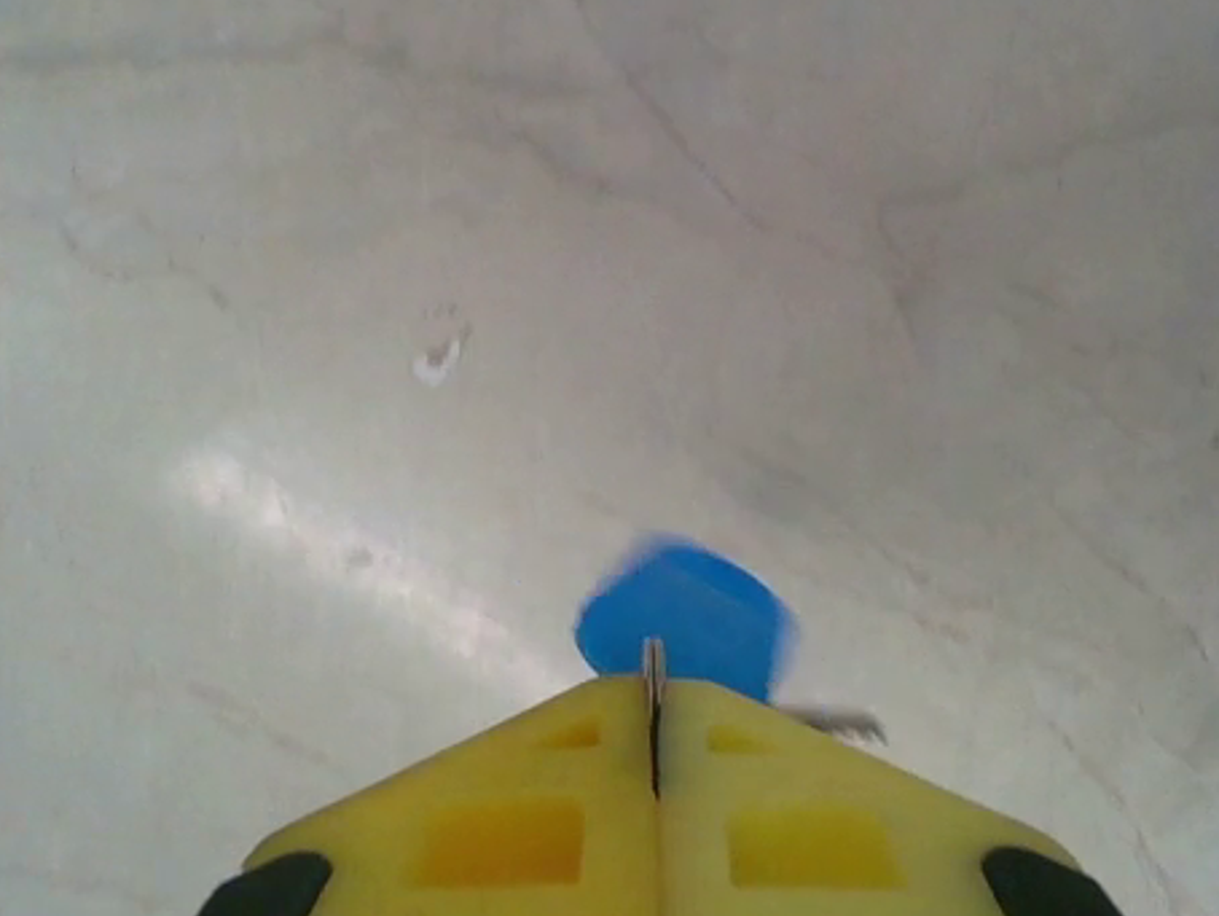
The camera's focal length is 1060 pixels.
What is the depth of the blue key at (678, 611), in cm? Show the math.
True span ≈ 3.1 cm
Edge pixels: (591, 596), (790, 631)
Apparent span = sqrt((790 - 591)^2 + (631 - 596)^2) = 202 px
Depth = focal length * true span / apparent span = 1060 * 3.1 / 202 = 16.3 cm
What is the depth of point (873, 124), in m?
0.155
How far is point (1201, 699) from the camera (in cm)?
15.2
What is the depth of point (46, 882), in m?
0.185
